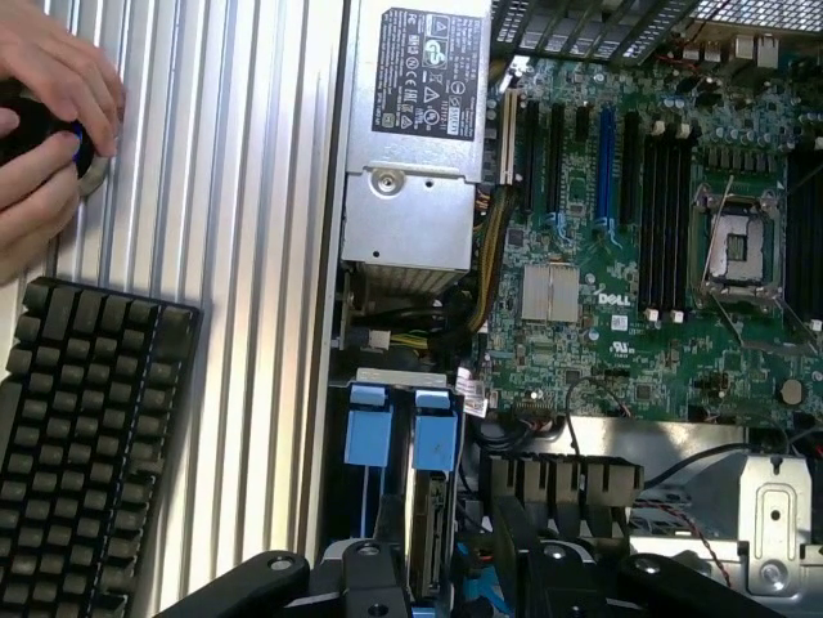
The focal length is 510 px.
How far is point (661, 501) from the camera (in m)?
0.370
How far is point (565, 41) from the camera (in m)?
0.387
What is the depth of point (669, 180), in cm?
40.0
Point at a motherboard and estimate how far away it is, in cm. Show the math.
Pixel: (661, 276)
Edges: (651, 418), (658, 62)
Apparent size = √((658 − 651)² + (418 − 62)²) = 356 px
Physical size ≈ 28.7 cm
Distance from the camera = focal length × physical size ÷ apparent size = 510 × 28.7 ÷ 356 = 41.1 cm
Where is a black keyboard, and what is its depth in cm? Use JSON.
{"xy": [98, 366], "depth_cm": 35.3}
